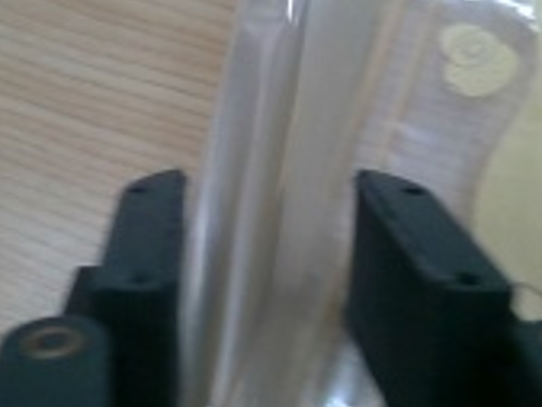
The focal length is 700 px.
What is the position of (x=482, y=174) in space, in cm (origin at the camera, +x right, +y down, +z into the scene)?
(3.7, -0.5, 12.7)

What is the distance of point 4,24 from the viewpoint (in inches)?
5.33

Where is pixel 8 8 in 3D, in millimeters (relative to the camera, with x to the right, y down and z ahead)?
(-54, -40, 138)

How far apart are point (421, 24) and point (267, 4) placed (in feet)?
0.095

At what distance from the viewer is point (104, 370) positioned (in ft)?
0.207

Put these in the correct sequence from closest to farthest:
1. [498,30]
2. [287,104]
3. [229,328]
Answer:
[229,328], [287,104], [498,30]

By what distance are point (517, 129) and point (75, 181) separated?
81mm

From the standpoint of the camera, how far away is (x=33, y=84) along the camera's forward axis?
12.9 centimetres

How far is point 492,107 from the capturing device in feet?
0.442

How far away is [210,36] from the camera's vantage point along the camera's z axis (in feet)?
0.448

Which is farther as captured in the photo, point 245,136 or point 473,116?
point 473,116

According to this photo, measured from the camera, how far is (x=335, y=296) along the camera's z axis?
97mm

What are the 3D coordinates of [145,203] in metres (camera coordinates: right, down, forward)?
(-0.016, 0.000, 0.089)

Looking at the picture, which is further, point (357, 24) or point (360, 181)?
point (357, 24)

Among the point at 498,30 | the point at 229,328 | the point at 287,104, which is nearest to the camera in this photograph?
the point at 229,328

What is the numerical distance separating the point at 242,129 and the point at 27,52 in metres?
0.050

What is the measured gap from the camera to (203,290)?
0.095m

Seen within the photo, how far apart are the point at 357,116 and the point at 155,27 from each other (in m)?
0.048

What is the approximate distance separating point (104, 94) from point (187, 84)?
0.052 ft

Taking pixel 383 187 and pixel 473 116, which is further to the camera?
pixel 473 116

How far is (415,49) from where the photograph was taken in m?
0.134

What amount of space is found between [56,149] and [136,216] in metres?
0.045

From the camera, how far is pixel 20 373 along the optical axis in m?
0.062
